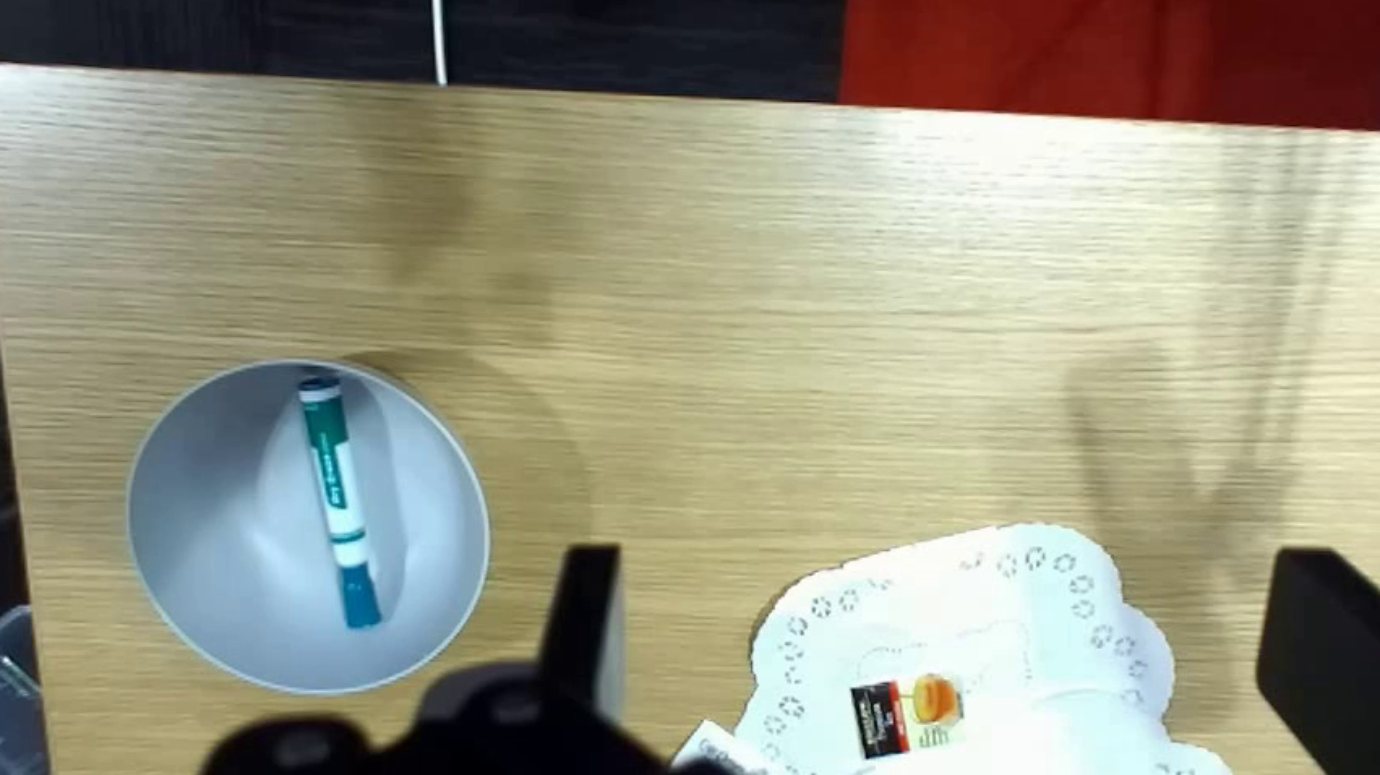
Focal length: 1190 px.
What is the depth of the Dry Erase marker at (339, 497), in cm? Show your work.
Real size ≈ 13.4 cm
Edges: (316, 377), (364, 625)
Apparent size = √((364 - 316)² + (625 - 377)²) = 253 px
Distance from the camera = focal length · real size / apparent size = 1190 · 13.4 / 253 = 63.0 cm
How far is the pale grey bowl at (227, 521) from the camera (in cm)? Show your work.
Real size ≈ 17.0 cm
Edges: (128, 527), (488, 527)
Apparent size = 488 - 128 = 360 px
Distance from the camera = focal length · real size / apparent size = 1190 · 17.0 / 360 = 56.2 cm
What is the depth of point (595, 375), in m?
0.621
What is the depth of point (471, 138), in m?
0.585
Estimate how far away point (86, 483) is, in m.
0.623
